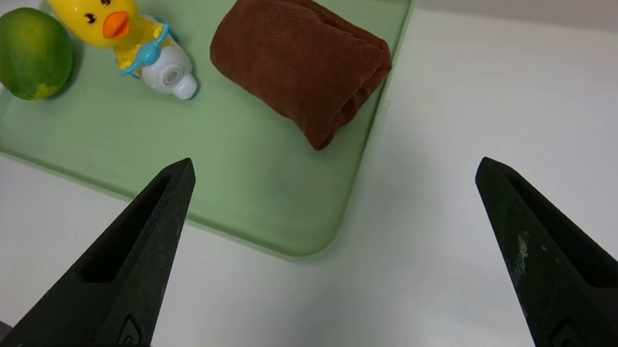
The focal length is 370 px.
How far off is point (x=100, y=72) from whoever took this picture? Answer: It's about 365 millimeters away.
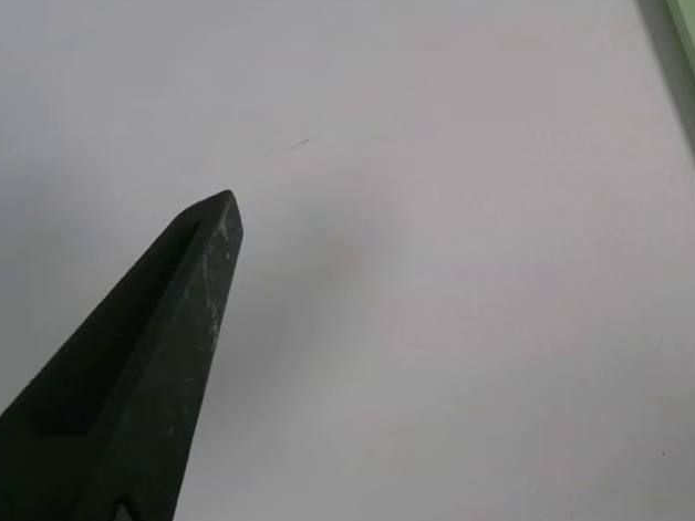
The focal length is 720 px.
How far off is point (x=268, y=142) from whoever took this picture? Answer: It's about 263 millimeters away.
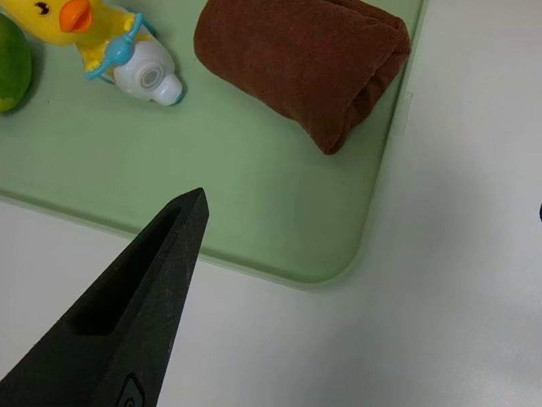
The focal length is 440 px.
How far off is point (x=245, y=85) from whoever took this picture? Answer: It's about 284 millimeters away.
